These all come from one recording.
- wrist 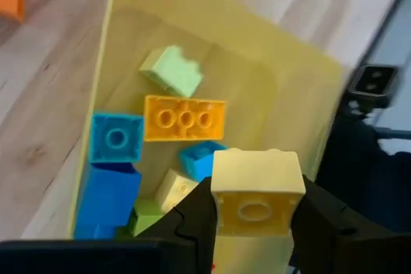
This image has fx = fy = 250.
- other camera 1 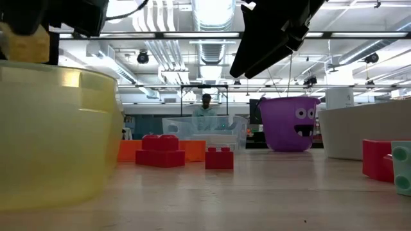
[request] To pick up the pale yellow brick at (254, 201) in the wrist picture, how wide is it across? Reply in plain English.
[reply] Measured across, the pale yellow brick at (254, 201) in the wrist picture comes to 3.1 cm.
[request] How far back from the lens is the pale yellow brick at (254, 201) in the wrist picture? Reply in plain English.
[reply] Looking through the camera, the pale yellow brick at (254, 201) in the wrist picture is about 8.5 cm away.
